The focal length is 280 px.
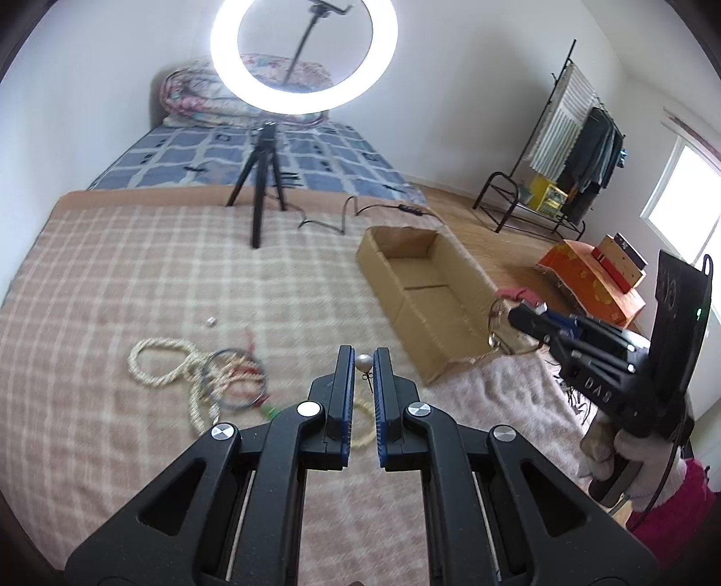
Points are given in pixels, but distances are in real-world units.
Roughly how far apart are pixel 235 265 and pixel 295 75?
89.9 centimetres

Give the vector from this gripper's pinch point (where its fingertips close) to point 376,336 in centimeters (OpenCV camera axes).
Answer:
(1.9, 3.5, 23.8)

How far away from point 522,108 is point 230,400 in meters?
2.529

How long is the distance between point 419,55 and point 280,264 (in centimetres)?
167.9

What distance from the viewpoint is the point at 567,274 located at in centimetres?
136.8

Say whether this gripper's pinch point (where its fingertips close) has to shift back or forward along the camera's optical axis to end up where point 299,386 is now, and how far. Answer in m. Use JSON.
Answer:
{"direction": "forward", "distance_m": 0.154}

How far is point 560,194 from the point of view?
181.5 centimetres

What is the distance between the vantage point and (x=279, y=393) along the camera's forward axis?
0.885 ft

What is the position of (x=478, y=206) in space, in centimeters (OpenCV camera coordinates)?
(95.9, -64.2, 208.4)

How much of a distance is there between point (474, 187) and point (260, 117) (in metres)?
1.850

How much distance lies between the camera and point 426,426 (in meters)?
0.070

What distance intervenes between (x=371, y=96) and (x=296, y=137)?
762 mm

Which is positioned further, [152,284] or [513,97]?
[513,97]

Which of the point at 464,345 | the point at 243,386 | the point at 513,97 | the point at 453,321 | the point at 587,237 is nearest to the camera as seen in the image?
the point at 243,386

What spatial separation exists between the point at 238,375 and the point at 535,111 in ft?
8.690

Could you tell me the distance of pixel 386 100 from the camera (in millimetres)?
1450

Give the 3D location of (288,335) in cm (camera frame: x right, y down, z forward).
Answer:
(-9.0, 6.2, 32.7)

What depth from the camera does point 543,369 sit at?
1.349 ft

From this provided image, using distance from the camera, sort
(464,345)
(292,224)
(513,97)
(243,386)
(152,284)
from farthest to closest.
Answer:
(513,97) > (292,224) > (464,345) > (152,284) > (243,386)

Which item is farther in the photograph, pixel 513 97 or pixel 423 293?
pixel 513 97

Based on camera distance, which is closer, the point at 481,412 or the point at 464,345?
the point at 481,412

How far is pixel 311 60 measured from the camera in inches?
44.91

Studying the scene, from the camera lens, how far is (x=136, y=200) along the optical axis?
0.401 m

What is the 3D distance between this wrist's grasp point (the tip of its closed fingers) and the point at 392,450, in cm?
6.5

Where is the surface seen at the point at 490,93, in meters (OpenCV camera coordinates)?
(0.944, -1.394, 1.514)

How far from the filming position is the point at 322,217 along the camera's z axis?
0.546 metres

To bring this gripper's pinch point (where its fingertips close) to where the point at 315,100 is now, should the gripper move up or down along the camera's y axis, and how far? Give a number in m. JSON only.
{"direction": "up", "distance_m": 0.304}
